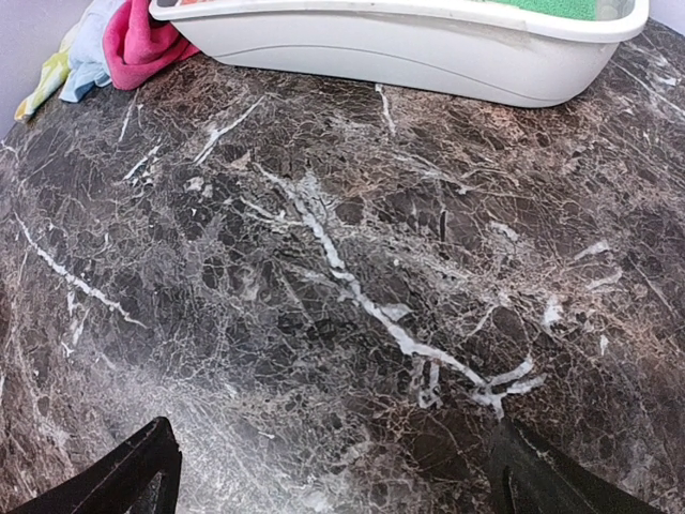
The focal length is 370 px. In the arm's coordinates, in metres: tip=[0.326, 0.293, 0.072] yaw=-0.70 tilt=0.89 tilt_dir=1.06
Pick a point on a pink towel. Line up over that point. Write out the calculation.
Pink towel: at (134, 44)
Spot straight below the gripper: (366, 432)
Error right in the image ≈ -0.183 m
Error up in the image ≈ 0.285 m
Image right, in the arm's axes = (cos(yaw), sin(yaw)) = (cos(-0.70), sin(-0.70)) = (0.765, -0.644)
Image up, in the arm's axes = (-sin(yaw), cos(yaw)) = (0.644, 0.765)
Move = error right × image right + error up × image up = -0.183 × (0.765, -0.644) + 0.285 × (0.644, 0.765) = (0.044, 0.336) m
Target = tip + move = (0.326, 0.293) + (0.044, 0.336) = (0.370, 0.629) m
Length of the move = √(0.044² + 0.336²) = 0.339 m
Lined up before moving (within 0.02 m)? 0.339 ≥ 0.02, so no
